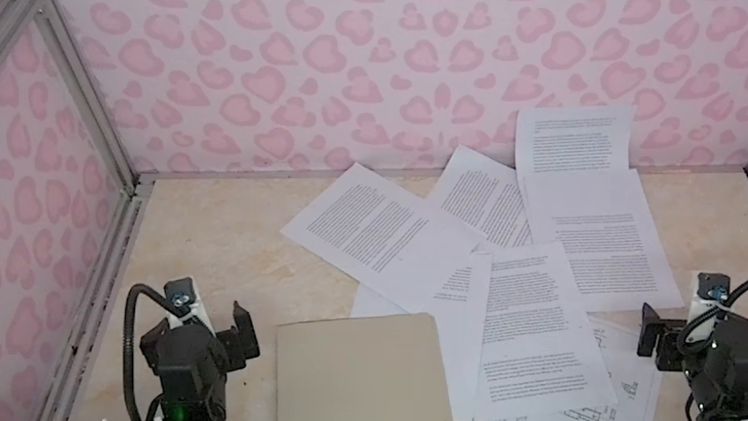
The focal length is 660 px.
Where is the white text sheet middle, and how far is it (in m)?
(470, 174), 1.234 m
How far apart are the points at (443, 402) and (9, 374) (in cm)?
62.1
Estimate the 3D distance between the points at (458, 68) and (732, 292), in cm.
55.1
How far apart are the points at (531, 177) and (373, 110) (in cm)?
31.2
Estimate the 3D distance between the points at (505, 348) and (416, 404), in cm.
16.4
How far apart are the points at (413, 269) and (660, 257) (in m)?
0.417
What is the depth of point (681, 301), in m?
1.049
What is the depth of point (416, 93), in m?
1.135
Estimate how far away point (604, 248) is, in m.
1.116
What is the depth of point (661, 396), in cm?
94.4
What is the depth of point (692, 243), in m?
1.128
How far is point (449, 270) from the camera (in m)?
1.090
